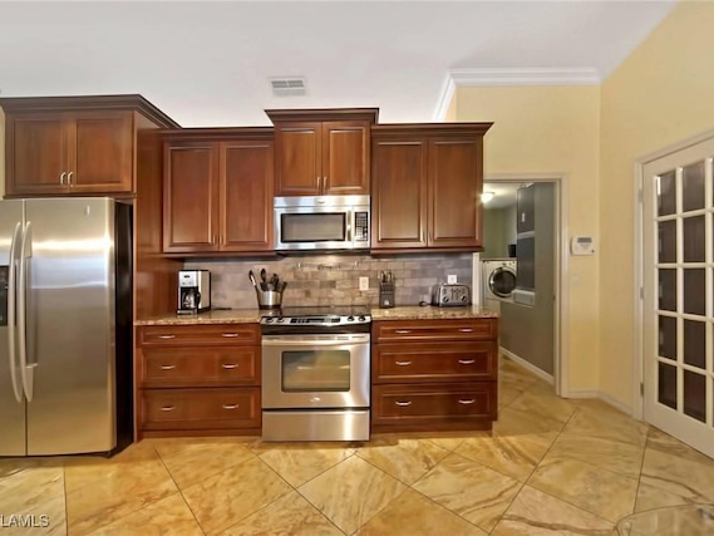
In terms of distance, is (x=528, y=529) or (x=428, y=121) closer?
(x=528, y=529)

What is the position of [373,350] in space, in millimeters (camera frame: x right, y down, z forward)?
(124, 613, 2539)

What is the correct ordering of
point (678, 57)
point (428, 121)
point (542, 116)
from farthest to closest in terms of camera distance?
point (428, 121) → point (542, 116) → point (678, 57)

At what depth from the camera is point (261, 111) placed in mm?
3695

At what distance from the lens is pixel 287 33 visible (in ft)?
8.23

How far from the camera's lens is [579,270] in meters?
3.15

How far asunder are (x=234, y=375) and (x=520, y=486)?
6.58 ft

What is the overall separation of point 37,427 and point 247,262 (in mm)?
1823

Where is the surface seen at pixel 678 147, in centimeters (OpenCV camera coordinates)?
(222, -83, 232)

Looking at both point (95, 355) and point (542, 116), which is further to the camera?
point (542, 116)

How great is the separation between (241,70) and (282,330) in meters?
2.23

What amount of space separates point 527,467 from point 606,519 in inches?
18.8

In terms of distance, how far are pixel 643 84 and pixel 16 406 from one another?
510 centimetres

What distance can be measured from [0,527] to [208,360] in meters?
1.24

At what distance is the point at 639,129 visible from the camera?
8.77ft

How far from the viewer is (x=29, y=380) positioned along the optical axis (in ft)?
7.61

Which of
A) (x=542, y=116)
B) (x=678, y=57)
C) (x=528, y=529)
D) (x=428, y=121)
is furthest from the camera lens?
(x=428, y=121)

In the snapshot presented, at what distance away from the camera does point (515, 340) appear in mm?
4615

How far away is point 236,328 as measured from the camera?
8.49 ft

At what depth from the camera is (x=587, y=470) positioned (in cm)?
210

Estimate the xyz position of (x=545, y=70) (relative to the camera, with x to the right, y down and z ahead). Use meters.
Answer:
(1.69, -1.77, 3.05)

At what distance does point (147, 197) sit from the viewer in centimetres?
273

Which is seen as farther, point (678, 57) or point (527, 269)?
point (527, 269)
